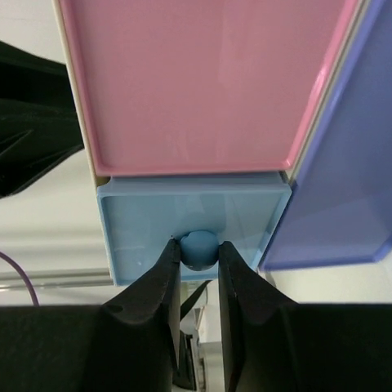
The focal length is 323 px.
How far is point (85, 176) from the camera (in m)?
0.626
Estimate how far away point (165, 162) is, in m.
0.115
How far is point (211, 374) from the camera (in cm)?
36.8
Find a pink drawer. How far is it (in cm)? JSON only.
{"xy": [202, 83], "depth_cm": 9.4}
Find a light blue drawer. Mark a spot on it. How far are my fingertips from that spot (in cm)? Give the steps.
Where the fingertips would meet: pixel (201, 246), depth ≈ 14.9 cm
Light blue drawer: pixel (137, 237), depth ≈ 13.9 cm
Forward = object depth − fingertip depth = 13.9 − 14.9 = -1.0 cm
Right of the fingertips ≈ -2.8 cm
Down from the fingertips ≈ -0.5 cm
Total distance = √(forward² + right² + down²) = √((-1.0)² + (-2.8)² + (-0.5)²) = 3.0 cm
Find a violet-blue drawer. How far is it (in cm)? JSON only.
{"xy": [364, 163], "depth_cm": 12.9}
